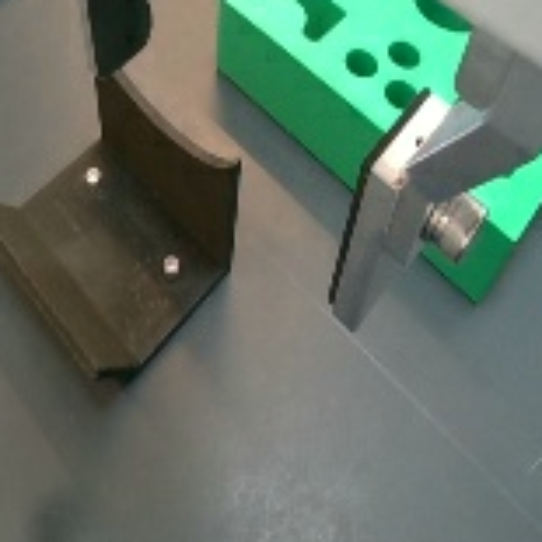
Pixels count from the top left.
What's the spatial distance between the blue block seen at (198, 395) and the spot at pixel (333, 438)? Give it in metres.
I can't find the blue block in this picture.

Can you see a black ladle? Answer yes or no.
No.

